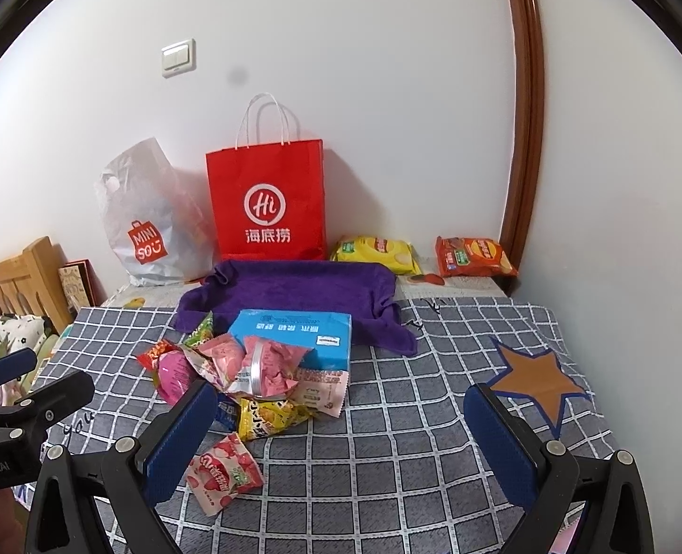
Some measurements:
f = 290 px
Of the pair pixel (550, 112) and pixel (525, 291), the one farther out is pixel (525, 291).
Of the pair pixel (539, 463) and pixel (468, 376), the one farther out is pixel (468, 376).
Of the pair pixel (302, 417) and pixel (353, 257), the one farther out is pixel (353, 257).
Looking through the camera, pixel (365, 290) is about 525mm away.
Straight-line distance, pixel (302, 417) to pixel (468, 376): 219mm.
A straight line from pixel (365, 290) to pixel (525, 291) would be 429mm long.
